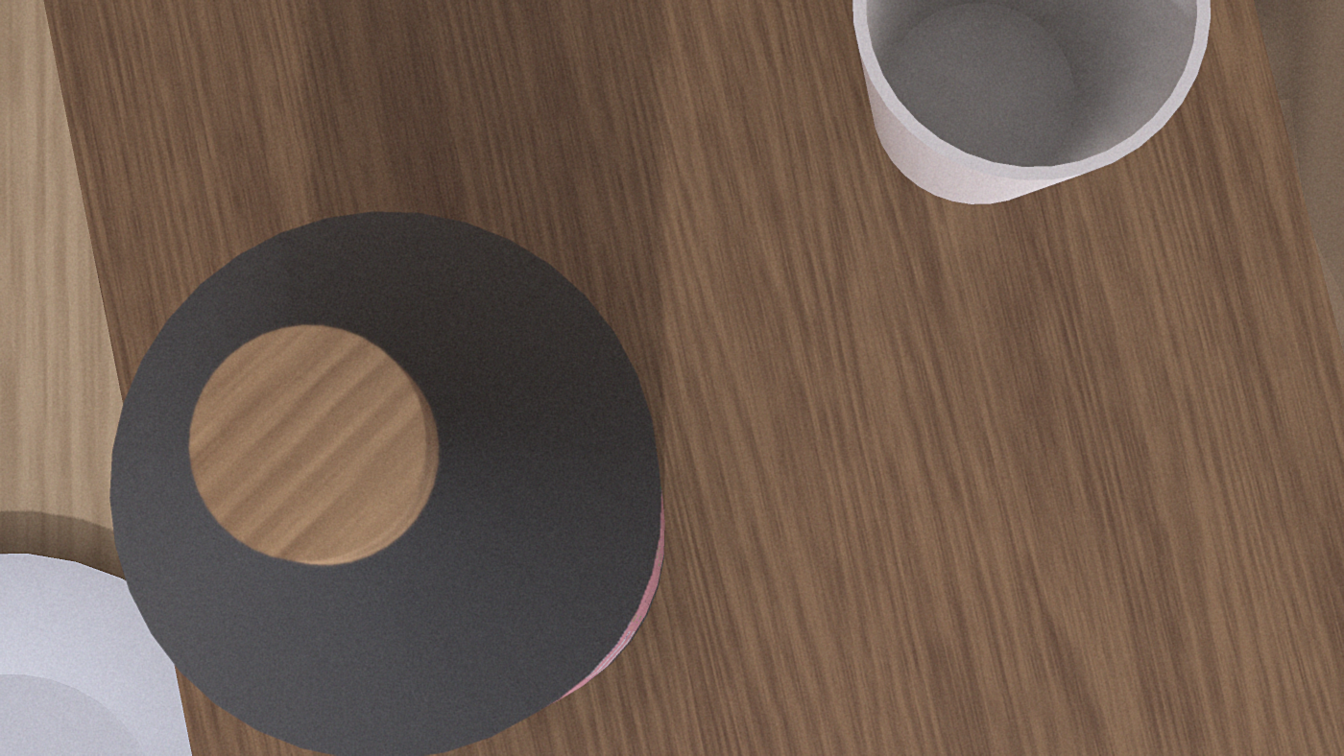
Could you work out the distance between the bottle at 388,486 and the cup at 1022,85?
35.5 cm
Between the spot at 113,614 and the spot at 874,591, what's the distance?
34.3 cm
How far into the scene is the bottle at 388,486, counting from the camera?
29.4 cm
